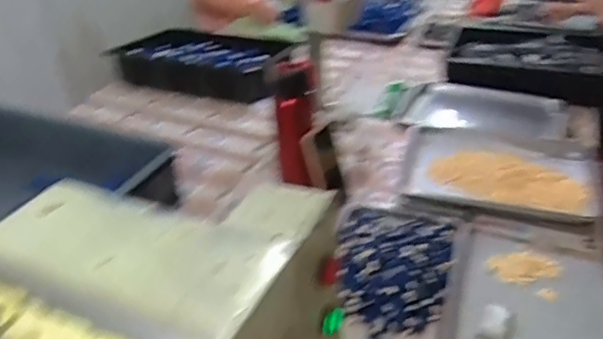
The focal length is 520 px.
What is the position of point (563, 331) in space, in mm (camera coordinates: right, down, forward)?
(348, 215, 694)

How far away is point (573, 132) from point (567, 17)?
0.61m

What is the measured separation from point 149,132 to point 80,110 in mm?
252

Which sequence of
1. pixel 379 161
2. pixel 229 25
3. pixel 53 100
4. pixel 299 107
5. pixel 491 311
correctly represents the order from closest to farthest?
pixel 491 311 < pixel 299 107 < pixel 379 161 < pixel 229 25 < pixel 53 100

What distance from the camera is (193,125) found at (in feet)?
4.00

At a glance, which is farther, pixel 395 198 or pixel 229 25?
pixel 229 25

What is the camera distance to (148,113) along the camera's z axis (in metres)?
1.23

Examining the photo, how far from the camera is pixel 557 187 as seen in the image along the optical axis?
903 millimetres

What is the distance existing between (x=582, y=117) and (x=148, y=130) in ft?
3.24

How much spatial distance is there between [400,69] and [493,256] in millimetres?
755

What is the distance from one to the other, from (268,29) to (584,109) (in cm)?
104.4

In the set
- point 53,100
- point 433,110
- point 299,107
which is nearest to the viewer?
point 299,107

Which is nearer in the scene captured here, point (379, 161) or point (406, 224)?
point (406, 224)

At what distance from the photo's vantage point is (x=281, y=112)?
864mm

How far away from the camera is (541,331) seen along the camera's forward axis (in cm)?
69.6

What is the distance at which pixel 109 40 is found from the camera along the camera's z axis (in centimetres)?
210.4

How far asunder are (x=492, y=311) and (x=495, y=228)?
191mm

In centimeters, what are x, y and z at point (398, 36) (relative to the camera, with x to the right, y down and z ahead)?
(27.4, -37.7, 147.8)

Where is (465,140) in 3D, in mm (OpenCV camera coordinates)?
(316, -57, 1006)

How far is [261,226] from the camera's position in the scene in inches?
18.83

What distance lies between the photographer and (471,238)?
85.0 centimetres

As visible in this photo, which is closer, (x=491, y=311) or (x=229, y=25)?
(x=491, y=311)

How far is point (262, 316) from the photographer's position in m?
0.49
